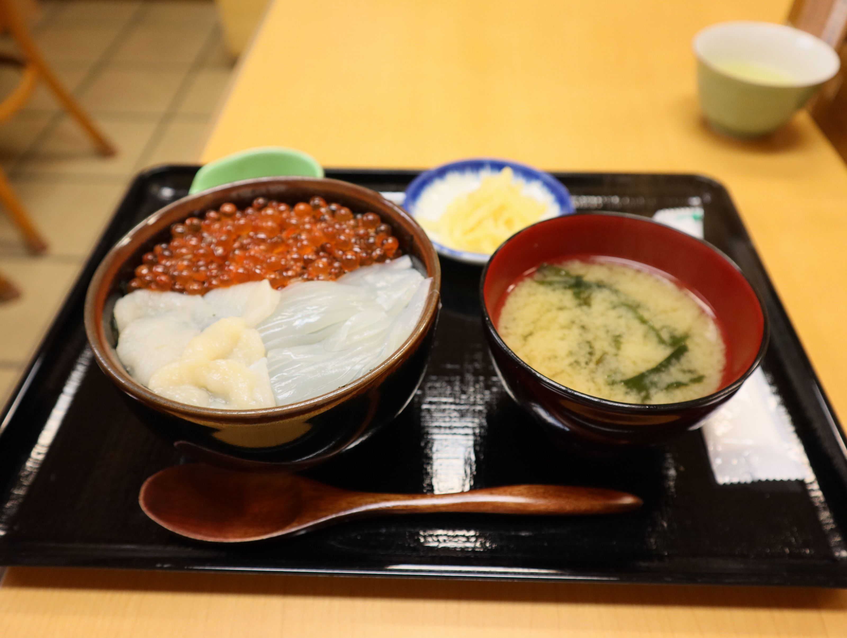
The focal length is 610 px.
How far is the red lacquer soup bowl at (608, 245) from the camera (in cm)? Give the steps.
Edge pixels: (485, 331), (767, 331)
Physical size parallel to the image plane: about 12.6 cm
Apparent size = 767 - 485 = 282 px
Distance = focal length * physical size / apparent size = 610 * 12.6 / 282 = 27.3 cm
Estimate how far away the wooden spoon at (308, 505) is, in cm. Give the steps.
Edge pixels: (140, 502), (643, 502)
Physical size parallel to the image plane: about 20.6 cm
Apparent size = 643 - 140 = 503 px
Distance = focal length * physical size / apparent size = 610 * 20.6 / 503 = 25.0 cm
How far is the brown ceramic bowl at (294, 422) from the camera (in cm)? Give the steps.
Edge pixels: (84, 320), (437, 320)
Physical size parallel to the image plane: about 13.3 cm
Apparent size = 437 - 84 = 353 px
Distance = focal length * physical size / apparent size = 610 * 13.3 / 353 = 23.0 cm
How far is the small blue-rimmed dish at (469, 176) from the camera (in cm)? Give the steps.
Edge pixels: (404, 208), (573, 208)
Physical size parallel to the image plane: about 11.0 cm
Apparent size = 573 - 404 = 169 px
Distance = focal length * physical size / apparent size = 610 * 11.0 / 169 = 39.7 cm
